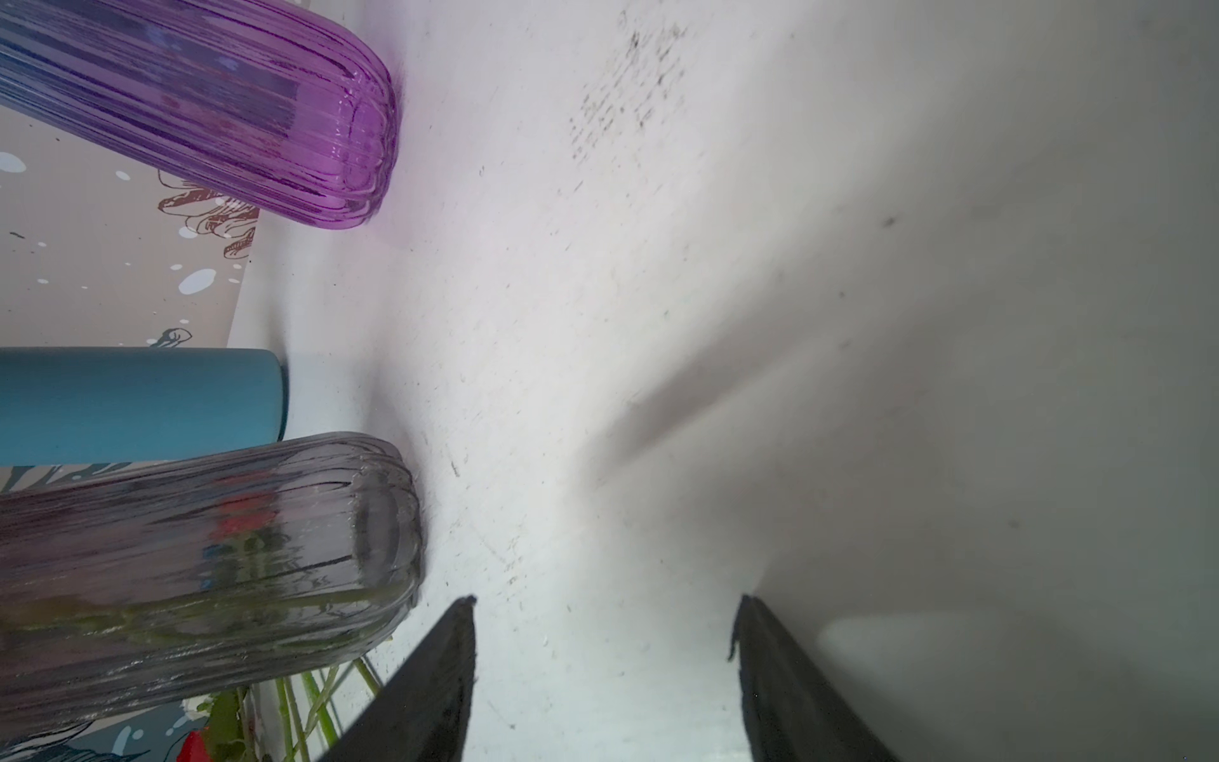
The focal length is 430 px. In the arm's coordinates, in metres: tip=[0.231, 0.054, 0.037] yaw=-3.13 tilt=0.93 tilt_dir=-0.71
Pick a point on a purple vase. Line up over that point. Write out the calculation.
Purple vase: pixel (239, 93)
Going straight down, the gripper lands at: (672, 586)
Offset right in the image: about -0.198 m
Offset up in the image: about 0.190 m
Image right, in the arm's axes = (cos(yaw), sin(yaw)) = (cos(-3.13), sin(-3.13)) = (-1.000, -0.012)
Image up, in the arm's axes = (-sin(yaw), cos(yaw)) = (0.012, -1.000)
Move = offset right * image right + offset up * image up = -0.198 * (-1.000, -0.012) + 0.190 * (0.012, -1.000) = (0.200, -0.188) m
New position = tip + move = (0.231, 0.054) + (0.200, -0.188) = (0.431, -0.134) m
Length of the move = sqrt(0.200^2 + (-0.188)^2) = 0.274 m
Lined up already (within 0.02 m)? 0.274 >= 0.02, so no
